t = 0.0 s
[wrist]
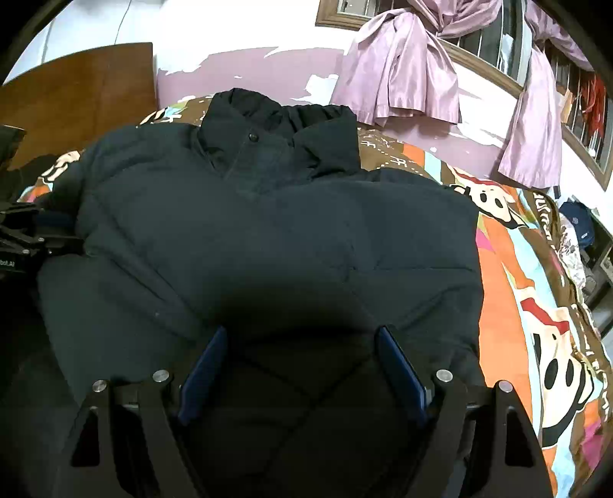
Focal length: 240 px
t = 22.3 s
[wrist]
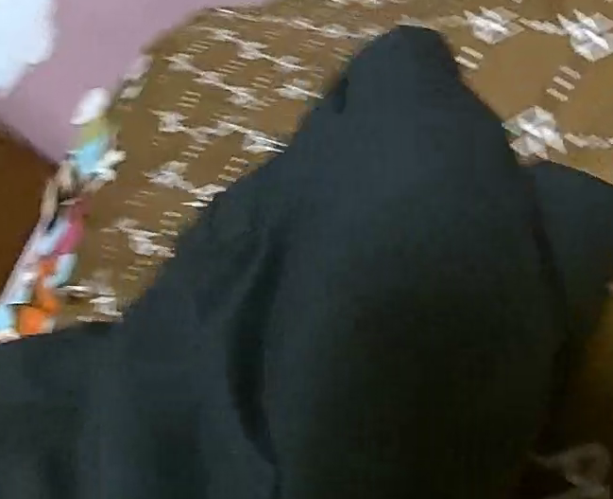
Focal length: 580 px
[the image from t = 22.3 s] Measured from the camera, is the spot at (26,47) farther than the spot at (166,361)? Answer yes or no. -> Yes
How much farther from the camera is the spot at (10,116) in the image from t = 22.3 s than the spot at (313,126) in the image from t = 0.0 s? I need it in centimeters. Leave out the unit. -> 102.1
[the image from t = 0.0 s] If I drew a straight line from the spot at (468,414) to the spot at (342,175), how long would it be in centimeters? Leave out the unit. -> 25.9
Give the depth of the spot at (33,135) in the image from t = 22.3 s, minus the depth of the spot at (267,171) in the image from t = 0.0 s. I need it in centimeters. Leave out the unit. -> 104.1
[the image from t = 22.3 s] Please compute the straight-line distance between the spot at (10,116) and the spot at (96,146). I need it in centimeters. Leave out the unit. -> 56.3
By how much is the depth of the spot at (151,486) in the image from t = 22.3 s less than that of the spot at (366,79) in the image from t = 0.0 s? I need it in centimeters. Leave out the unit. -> 46.9
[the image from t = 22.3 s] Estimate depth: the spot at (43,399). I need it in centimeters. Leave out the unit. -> 21.6
